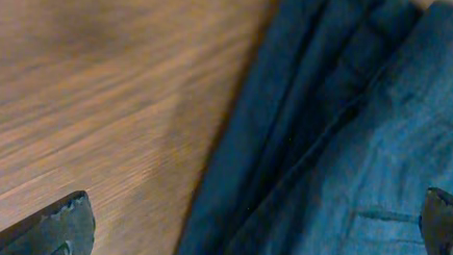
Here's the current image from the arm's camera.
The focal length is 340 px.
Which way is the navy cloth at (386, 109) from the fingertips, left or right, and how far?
6.8cm to the right
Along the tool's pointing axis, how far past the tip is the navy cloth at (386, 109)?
Roughly 8.6cm
